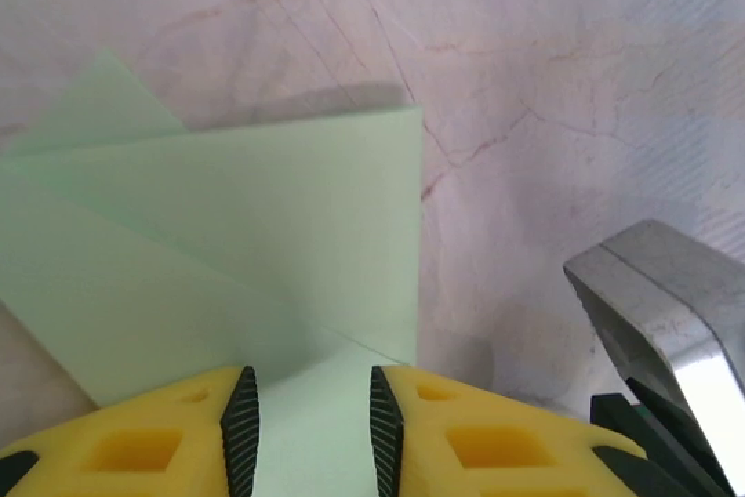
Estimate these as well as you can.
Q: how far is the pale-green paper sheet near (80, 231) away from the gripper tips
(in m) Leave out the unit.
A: 0.047
